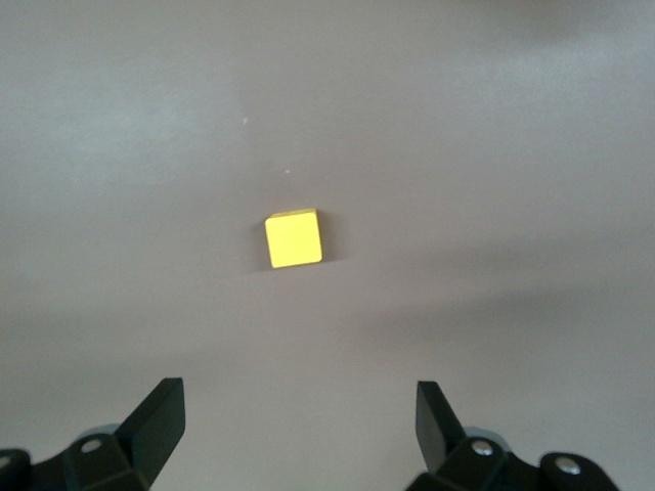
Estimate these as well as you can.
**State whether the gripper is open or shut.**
The gripper is open, with its two fingers spread wide apart.

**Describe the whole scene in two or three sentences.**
A small yellow cube sits alone on a plain grey surface, casting soft shadows to either side. Two black gripper fingers with silver-coloured screws reach in from the bottom corners of the view.

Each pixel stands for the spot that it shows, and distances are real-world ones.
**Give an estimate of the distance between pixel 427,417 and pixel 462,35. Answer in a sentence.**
A string stretched from pixel 427,417 to pixel 462,35 would measure 398 millimetres.

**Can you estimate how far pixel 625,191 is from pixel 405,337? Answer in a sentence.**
Going straight from pixel 405,337 to pixel 625,191 covers 292 millimetres.

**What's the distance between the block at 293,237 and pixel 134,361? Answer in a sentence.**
The block at 293,237 and pixel 134,361 sit about 255 millimetres from each other.

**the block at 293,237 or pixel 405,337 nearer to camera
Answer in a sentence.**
Between the block at 293,237 and pixel 405,337, the one closer to the camera is the block at 293,237.

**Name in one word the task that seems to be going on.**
Grasping

